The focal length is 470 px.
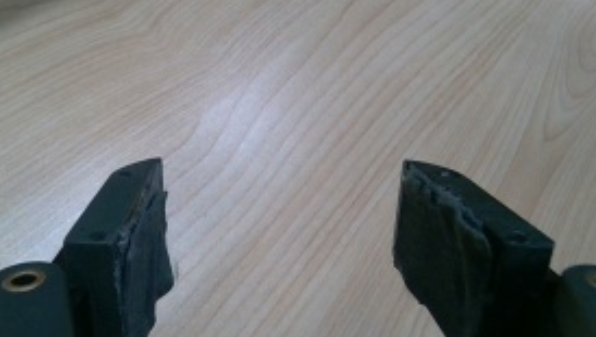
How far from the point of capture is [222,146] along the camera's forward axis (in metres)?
0.19

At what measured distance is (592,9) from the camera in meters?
0.35

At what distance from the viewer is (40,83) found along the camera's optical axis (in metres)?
0.18

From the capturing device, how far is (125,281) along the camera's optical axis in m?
0.07

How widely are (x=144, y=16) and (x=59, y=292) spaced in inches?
6.91

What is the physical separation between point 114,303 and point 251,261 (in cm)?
10.7

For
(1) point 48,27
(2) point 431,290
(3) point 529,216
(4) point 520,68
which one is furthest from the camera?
(4) point 520,68

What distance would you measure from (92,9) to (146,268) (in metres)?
0.16

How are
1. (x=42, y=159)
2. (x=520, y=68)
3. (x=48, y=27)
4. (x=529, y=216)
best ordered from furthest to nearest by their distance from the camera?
1. (x=520, y=68)
2. (x=529, y=216)
3. (x=48, y=27)
4. (x=42, y=159)

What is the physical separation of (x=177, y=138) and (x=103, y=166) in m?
0.03

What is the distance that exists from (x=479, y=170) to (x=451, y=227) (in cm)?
16.5

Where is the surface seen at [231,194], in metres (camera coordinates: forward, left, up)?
(0.185, 0.027, -0.010)

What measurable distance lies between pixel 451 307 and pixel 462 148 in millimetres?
169

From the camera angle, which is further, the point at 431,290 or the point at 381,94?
the point at 381,94

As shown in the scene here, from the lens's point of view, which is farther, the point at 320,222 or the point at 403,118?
the point at 403,118

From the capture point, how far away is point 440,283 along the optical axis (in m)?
0.09

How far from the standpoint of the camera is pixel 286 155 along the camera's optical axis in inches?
8.00

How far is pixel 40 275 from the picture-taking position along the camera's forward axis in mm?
66

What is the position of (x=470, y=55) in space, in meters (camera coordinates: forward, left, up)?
(0.282, -0.095, 0.063)

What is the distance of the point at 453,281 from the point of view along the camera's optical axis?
0.09m

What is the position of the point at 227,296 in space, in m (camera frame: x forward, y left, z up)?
(0.165, 0.025, -0.046)

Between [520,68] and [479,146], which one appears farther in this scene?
[520,68]

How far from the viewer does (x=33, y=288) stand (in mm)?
63
